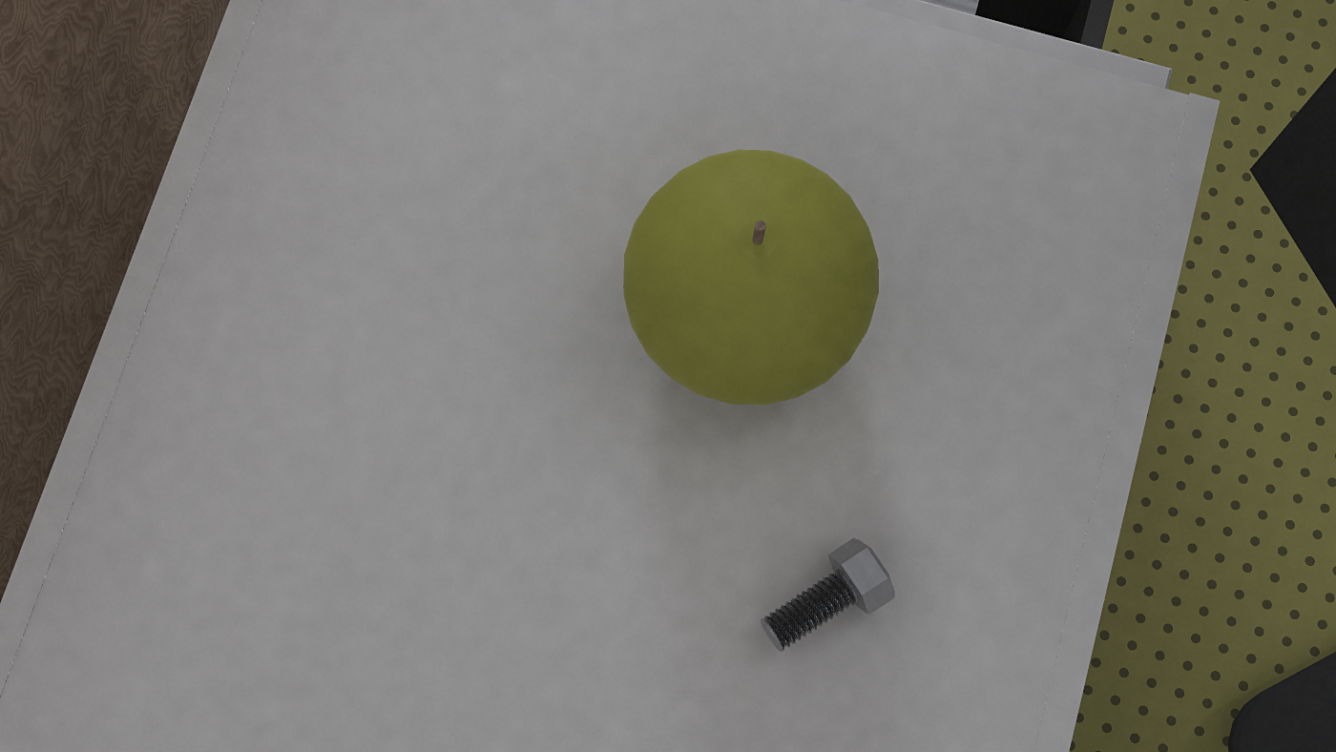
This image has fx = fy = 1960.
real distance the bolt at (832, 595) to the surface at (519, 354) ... 102 mm
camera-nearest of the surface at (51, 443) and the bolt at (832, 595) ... the bolt at (832, 595)
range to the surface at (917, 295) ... 514 mm
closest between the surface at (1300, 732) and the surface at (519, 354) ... the surface at (519, 354)
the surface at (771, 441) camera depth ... 504 mm
